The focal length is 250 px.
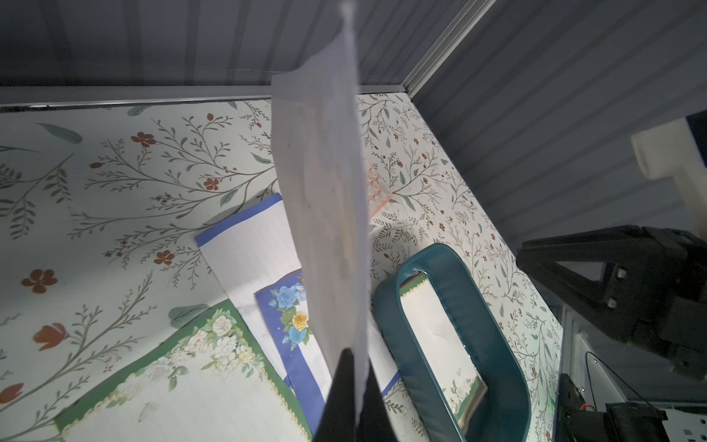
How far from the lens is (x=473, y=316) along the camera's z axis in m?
0.381

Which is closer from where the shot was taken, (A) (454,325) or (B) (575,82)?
(A) (454,325)

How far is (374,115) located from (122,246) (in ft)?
1.543

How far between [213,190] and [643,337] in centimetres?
38.5

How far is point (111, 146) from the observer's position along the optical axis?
242 millimetres

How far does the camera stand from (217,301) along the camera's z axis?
0.239 m

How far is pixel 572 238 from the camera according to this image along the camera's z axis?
0.200m

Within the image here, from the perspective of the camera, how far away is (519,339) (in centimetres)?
49.7

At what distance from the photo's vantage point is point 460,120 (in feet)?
2.269

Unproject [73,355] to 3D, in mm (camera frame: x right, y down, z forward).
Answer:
(-201, 90, 177)

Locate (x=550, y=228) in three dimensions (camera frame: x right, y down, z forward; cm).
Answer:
(50.9, 2.0, 63.8)

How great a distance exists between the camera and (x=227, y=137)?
31.7 cm

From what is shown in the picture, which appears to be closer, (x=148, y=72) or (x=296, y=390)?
(x=296, y=390)

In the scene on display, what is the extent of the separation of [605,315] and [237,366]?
29.9 cm

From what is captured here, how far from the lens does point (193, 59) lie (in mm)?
317

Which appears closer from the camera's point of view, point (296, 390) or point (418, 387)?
point (296, 390)

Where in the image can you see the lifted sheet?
(325, 191)

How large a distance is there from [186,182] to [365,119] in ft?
1.172
